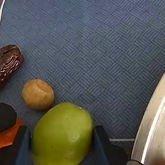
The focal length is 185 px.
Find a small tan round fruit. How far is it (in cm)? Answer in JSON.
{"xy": [38, 94], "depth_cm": 13.8}
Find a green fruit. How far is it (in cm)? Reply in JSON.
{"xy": [62, 138], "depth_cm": 10.4}
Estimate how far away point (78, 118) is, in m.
0.110
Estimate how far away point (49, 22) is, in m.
0.176
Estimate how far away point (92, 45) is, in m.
0.152
